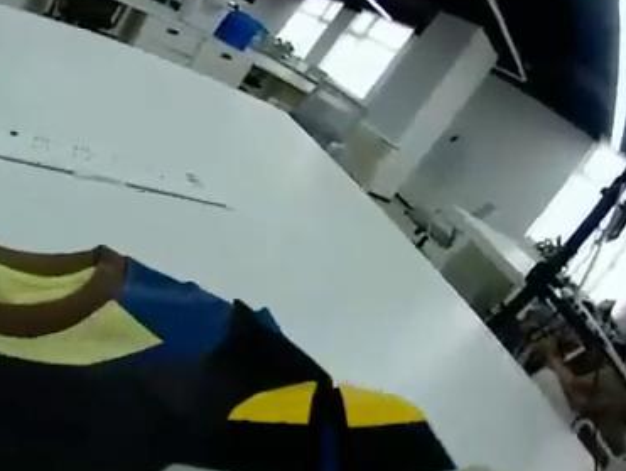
Camera-to-thin pale strip at [93, 176] range?
A) 7.1 centimeters
B) 27.0 centimeters
C) 17.3 centimeters
D) 11.0 centimeters
B)
Camera-to-surface at [444, 119] range?
A) 424.9 centimeters
B) 285.5 centimeters
C) 191.9 centimeters
D) 129.0 centimeters
A)
Camera-to-surface at [447, 377] range?
A) 17.7 centimeters
B) 72.7 centimeters
C) 35.8 centimeters
C)
Camera-to-surface at [21, 296] range?
A) 14.2 centimeters
B) 24.7 centimeters
A)
Camera-to-brown-ribbed collar at [21, 282] range?
A) 8.5 centimeters
B) 14.7 centimeters
C) 25.4 centimeters
B)
Camera-to-surface at [483, 113] range?
A) 449.7 centimeters
B) 911.5 centimeters
A)
How far off is the surface at [427, 12] from whoever took this picture?
A) 435.8 centimeters
B) 141.0 centimeters
C) 247.9 centimeters
D) 80.2 centimeters
A)
